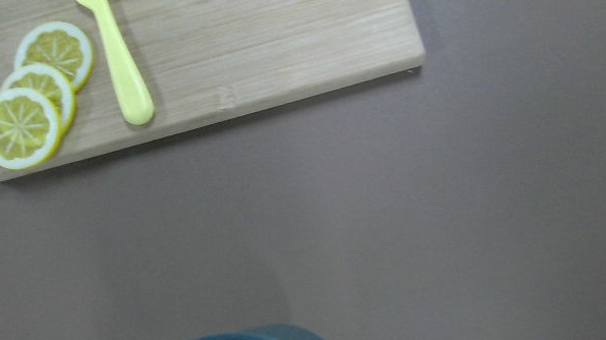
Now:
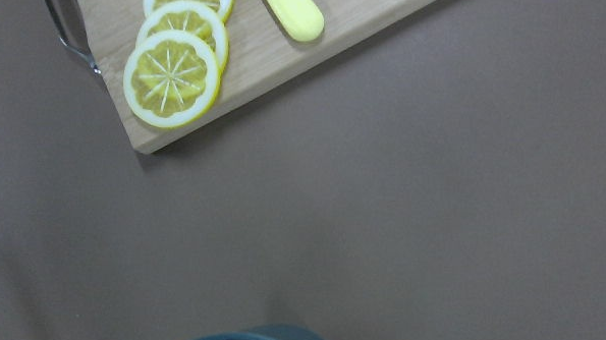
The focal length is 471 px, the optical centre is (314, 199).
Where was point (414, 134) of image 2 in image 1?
[210, 217]
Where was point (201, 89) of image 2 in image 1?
[41, 143]
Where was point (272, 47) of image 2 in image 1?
[110, 121]
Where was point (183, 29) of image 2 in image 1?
[40, 89]
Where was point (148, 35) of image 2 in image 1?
[10, 86]
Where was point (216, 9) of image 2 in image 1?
[71, 79]
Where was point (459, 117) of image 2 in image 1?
[249, 211]
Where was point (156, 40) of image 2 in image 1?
[14, 93]
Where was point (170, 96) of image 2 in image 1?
[16, 142]
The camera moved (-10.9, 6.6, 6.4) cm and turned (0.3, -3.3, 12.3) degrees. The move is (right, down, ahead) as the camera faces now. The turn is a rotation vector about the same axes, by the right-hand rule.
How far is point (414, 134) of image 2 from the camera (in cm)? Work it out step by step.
In image 1: (210, 217)
Lens distortion: small
Corrected for the turn = (210, 217) rotated by (-0.3, 3.3, -12.3) degrees = (244, 238)
Parallax in x = 244 - 414 = -170 px
Pixels from centre = 244 - 314 = -70 px
Depth = (focal length * move right - pixels from centre * move ahead) / parallax = (471 * (-10.9) - (-70) * 6.4) / (-170) = (-5133.9 - (-448)) / (-170) = -4685.9 / (-170) = 27.6 cm
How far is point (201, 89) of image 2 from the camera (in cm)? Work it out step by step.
In image 1: (41, 143)
Lens distortion: small
Corrected for the turn = (41, 143) rotated by (-0.3, 3.3, -12.3) degrees = (71, 202)
Parallax in x = 71 - 201 = -130 px
Pixels from centre = 71 - 314 = -243 px
Depth = (focal length * move right - pixels from centre * move ahead) / parallax = (471 * (-10.9) - (-243) * 6.4) / (-130) = (-5133.9 - (-1555.2)) / (-130) = -3578.7 / (-130) = 27.5 cm
